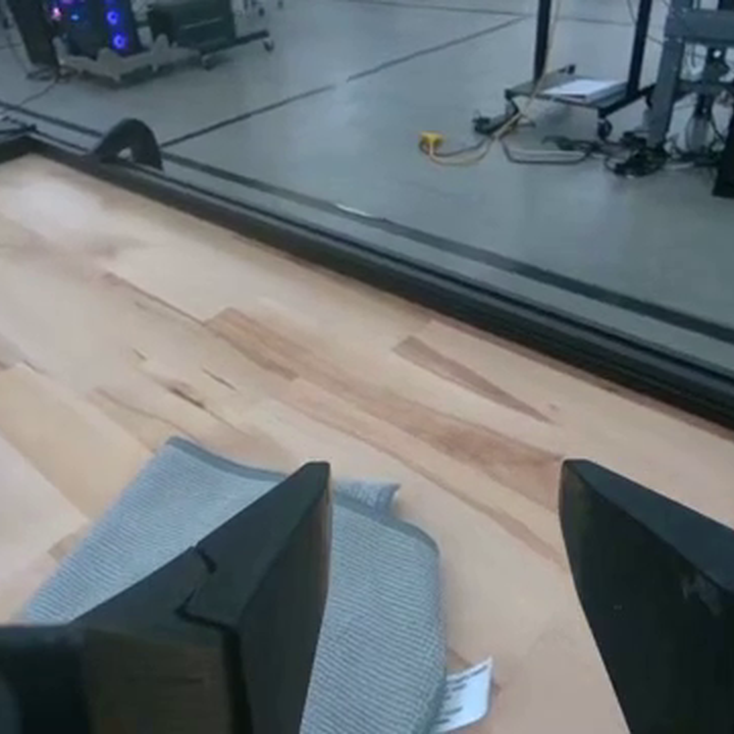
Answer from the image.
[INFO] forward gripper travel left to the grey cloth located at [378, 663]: 7.9 centimeters
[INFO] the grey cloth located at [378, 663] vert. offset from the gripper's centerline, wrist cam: down 11.6 centimeters
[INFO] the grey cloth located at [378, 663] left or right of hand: left
